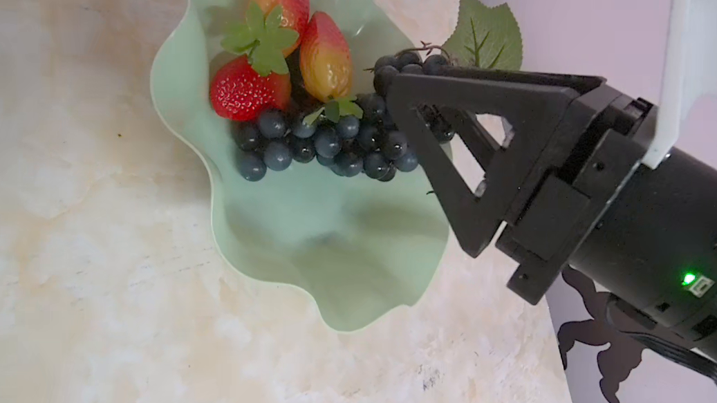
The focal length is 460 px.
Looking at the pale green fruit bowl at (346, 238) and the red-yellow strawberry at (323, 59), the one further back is the pale green fruit bowl.
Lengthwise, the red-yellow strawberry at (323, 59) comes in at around 5.2 cm.
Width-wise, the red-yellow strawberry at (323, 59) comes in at 3.1 cm.
